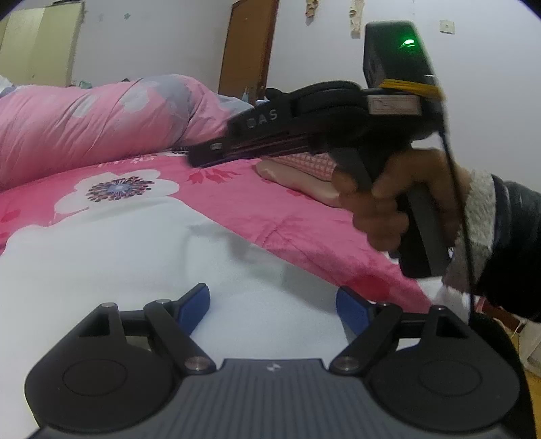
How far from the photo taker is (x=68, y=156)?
0.429m

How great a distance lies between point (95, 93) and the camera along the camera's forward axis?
0.479m

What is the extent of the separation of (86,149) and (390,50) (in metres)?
0.632

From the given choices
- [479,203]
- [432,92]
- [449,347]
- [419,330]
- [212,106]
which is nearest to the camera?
[449,347]

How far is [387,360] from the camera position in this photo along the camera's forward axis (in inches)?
2.30

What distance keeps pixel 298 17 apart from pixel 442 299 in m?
2.126

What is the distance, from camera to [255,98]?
1.992 metres

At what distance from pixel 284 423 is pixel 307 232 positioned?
274 mm

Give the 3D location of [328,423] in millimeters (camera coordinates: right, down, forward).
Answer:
(12, 41, 40)

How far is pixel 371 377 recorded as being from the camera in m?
0.054

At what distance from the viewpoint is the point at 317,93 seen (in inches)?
4.76

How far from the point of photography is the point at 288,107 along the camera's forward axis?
0.128 meters

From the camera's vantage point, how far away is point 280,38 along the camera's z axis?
5.402 feet

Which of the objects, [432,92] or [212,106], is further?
[212,106]

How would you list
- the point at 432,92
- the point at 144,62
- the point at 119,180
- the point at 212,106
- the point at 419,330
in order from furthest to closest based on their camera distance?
the point at 144,62 > the point at 212,106 > the point at 119,180 > the point at 432,92 > the point at 419,330

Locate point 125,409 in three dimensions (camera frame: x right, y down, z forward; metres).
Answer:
(-0.033, 0.041, 0.038)

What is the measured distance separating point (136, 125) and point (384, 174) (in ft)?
2.101

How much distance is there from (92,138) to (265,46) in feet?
6.314

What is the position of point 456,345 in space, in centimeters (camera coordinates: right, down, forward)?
(5.8, 3.7, 5.7)

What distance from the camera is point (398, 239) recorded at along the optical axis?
0.169 m

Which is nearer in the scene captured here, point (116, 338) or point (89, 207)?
point (116, 338)

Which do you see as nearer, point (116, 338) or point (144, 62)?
point (116, 338)

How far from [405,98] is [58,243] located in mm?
277
